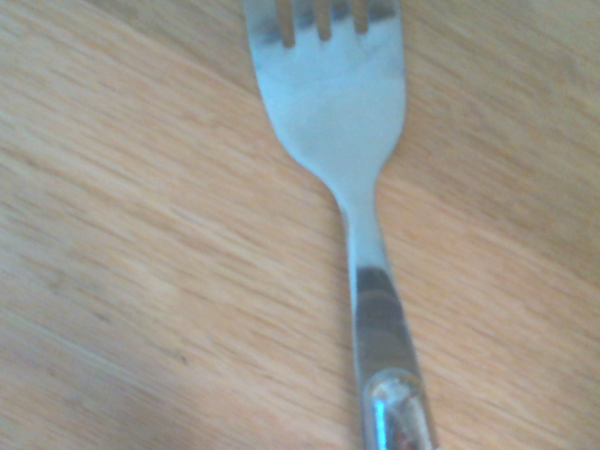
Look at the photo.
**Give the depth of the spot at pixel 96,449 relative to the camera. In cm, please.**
14.5

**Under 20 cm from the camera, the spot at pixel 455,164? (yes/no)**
yes

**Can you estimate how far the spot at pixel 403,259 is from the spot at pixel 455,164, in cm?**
2.0

